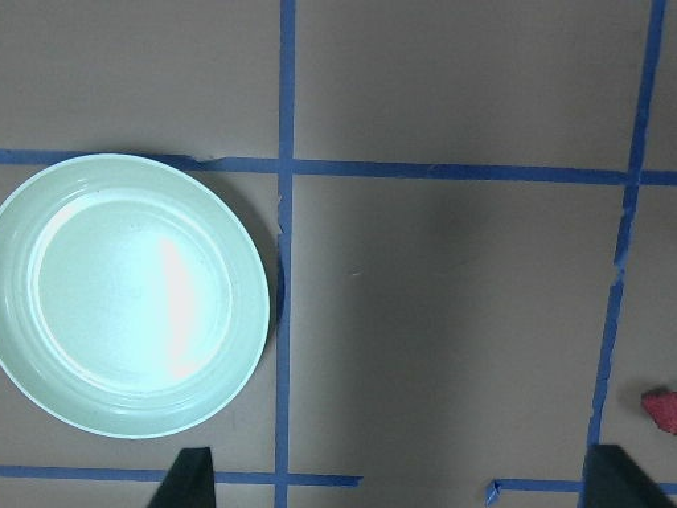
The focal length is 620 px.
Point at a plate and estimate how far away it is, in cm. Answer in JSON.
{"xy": [123, 291], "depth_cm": 43.3}
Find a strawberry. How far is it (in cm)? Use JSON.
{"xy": [673, 410], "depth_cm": 44.1}
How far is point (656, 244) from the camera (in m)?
0.432
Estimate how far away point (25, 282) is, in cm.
42.5
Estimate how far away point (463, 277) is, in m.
0.436
